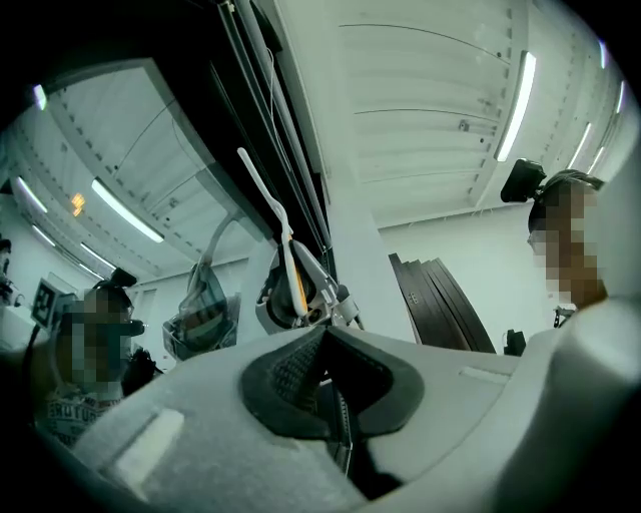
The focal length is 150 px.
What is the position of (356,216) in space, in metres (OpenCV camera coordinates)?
(0.174, -0.198, 0.788)

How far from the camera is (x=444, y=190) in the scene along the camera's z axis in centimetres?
164.2

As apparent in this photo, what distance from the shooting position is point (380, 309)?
528 millimetres

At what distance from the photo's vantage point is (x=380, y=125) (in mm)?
1040

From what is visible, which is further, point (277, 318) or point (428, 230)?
point (428, 230)

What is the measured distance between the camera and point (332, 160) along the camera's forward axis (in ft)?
3.38

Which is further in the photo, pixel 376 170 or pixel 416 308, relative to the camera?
pixel 376 170

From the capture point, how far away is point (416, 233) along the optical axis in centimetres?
191.7

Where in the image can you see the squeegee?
(269, 199)

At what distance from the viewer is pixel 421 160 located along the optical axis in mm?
1321

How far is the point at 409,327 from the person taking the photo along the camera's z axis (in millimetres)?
476

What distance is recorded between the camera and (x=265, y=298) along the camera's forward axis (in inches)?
6.87

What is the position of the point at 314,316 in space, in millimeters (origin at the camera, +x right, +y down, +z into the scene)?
(-10, 75, 172)

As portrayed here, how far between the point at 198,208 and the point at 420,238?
2.91 metres

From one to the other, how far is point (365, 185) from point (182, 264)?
3.20 m

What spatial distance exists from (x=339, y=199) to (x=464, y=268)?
1892mm

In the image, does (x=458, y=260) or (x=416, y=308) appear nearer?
(x=416, y=308)

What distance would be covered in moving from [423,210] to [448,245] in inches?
23.67
